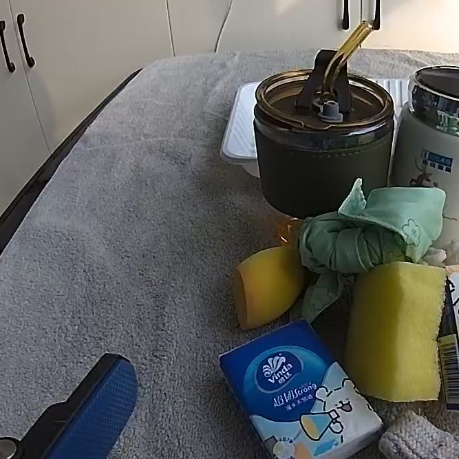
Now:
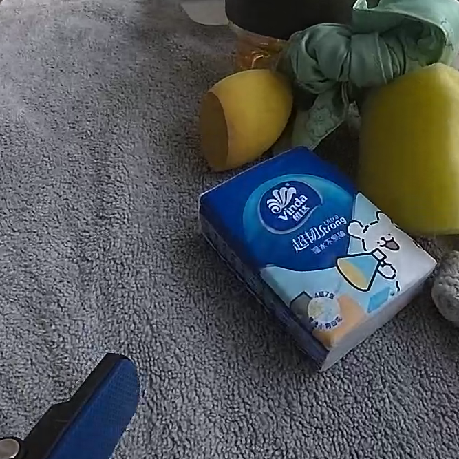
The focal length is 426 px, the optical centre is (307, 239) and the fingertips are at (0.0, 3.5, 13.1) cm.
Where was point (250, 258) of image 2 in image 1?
[245, 407]
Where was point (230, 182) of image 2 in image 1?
[241, 349]
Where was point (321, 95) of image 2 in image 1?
[322, 275]
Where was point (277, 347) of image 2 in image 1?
out of view
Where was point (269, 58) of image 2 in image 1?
[295, 231]
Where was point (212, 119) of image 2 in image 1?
[238, 290]
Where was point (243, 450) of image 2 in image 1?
out of view
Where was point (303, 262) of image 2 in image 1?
[277, 415]
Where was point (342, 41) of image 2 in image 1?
[330, 238]
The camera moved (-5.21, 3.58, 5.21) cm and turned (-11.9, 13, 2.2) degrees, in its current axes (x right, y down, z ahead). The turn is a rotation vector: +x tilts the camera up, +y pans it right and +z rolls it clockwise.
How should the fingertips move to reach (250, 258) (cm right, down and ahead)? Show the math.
Match in image 1: (245, 407)
Lens distortion: large, but it mostly cancels out here
With the camera's turn undone = (245, 407) rotated by (11.9, -13, -2.2) degrees = (153, 322)
Shift in x = 153 − 250 = -97 px
Pixels from centre = 153 − 307 = -154 px
Depth = (focal length × move right − pixels from centre × move ahead) / shift = (426 × (-5.21) − (-154) × 5.21) / (-97) = (-2219.46 − (-802.34)) / (-97) = -1417.12 / (-97) = 14.6 cm
Right of the camera = (x − centre x) × depth / focal length = (250 − 307) × 14.6 / 426 = -2.0 cm
Down from the camera = (y − centre y) × depth / focal length = (258 − 239) × 14.6 / 426 = 0.7 cm
Offset = (right, down, depth) − fingertips = (-2.0, 0.7, 14.6) − (0.0, 3.5, 13.1) = (-2.0, -2.8, 1.5) cm
Between the fingers? no
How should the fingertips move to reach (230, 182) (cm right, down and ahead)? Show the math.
Match in image 1: (241, 349)
Lens distortion: small
With the camera's turn undone = (241, 349) rotated by (11.9, -13, -2.2) degrees = (143, 266)
Shift in x = 143 − 230 = -87 px
Pixels from centre = 143 − 307 = -164 px
Depth = (focal length × move right − pixels from centre × move ahead) / shift = (426 × (-5.21) − (-164) × 5.21) / (-87) = (-2219.46 − (-854.44)) / (-87) = -1365.02 / (-87) = 15.7 cm
Right of the camera = (x − centre x) × depth / focal length = (230 − 307) × 15.7 / 426 = -2.8 cm
Down from the camera = (y − centre y) × depth / focal length = (182 − 239) × 15.7 / 426 = -2.1 cm
Offset = (right, down, depth) − fingertips = (-2.8, -2.1, 15.7) − (0.0, 3.5, 13.1) = (-2.8, -5.6, 2.6) cm
Between the fingers? no
